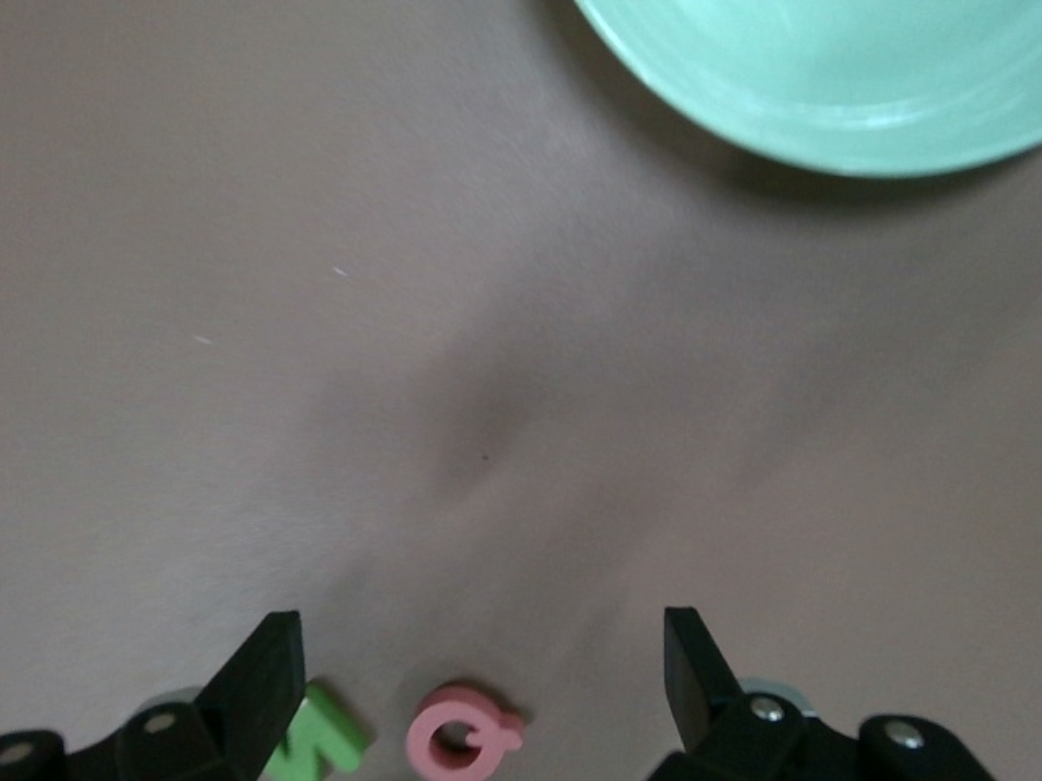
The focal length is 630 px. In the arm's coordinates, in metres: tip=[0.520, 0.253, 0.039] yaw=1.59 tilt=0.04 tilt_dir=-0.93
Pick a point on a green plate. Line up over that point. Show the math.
Green plate: at (858, 88)
Going straight down, the gripper lands at: (495, 554)
Error right in the picture ≈ 0.107 m
Error up in the picture ≈ 0.143 m
Picture right, in the arm's axes = (cos(yaw), sin(yaw)) = (cos(1.59), sin(1.59)) = (-0.019, 1.000)
Picture up, in the arm's axes = (-sin(yaw), cos(yaw)) = (-1.000, -0.019)
Move = error right × picture right + error up × picture up = 0.107 × (-0.019, 1.000) + 0.143 × (-1.000, -0.019) = (-0.145, 0.104) m
New position = tip + move = (0.520, 0.253) + (-0.145, 0.104) = (0.375, 0.357) m
Length of the move = √((-0.145)² + 0.104²) = 0.178 m
Lined up before moving (within 0.02 m)? 0.178 ≥ 0.02, so no
